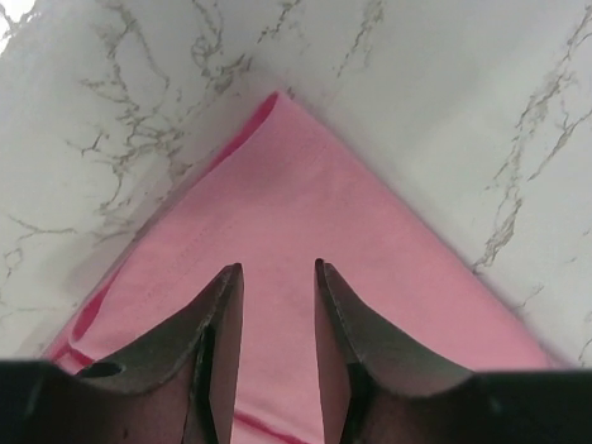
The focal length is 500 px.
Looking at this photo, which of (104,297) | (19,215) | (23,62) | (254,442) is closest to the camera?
(23,62)

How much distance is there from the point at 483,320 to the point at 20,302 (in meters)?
0.20

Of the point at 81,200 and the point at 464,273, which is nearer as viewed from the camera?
the point at 81,200

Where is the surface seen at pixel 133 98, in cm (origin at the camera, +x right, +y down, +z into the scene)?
(-4.8, -3.6, 14.3)

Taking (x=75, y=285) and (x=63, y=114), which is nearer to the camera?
(x=63, y=114)

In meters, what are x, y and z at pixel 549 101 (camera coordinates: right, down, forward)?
(0.096, -0.045, 0.188)

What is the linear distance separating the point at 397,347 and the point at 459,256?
13.9cm

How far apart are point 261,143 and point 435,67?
64 millimetres

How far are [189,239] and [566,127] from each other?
152mm

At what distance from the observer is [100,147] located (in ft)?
0.49

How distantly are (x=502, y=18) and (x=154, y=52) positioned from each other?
11.3 cm

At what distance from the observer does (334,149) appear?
17.2 centimetres

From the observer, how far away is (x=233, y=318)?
0.407 feet

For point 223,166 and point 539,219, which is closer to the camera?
point 223,166

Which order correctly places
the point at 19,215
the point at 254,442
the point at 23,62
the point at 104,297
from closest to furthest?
the point at 23,62, the point at 19,215, the point at 104,297, the point at 254,442

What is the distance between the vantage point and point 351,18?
0.491 feet

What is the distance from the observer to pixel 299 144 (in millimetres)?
166

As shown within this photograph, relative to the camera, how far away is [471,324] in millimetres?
245

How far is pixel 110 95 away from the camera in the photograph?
14.1 centimetres

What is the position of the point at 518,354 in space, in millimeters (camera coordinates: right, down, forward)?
(119, 71, 268)

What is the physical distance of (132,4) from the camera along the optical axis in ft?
0.43

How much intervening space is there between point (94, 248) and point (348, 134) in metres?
0.10

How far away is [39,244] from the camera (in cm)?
15.9
